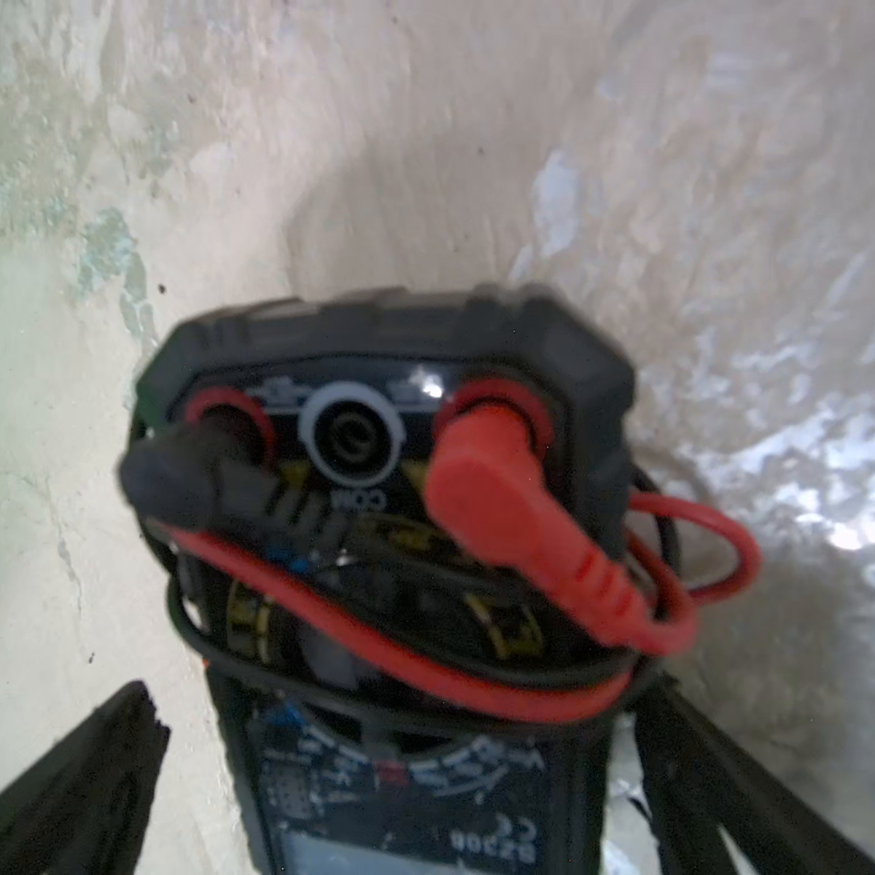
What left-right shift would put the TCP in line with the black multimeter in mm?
2 millimeters left
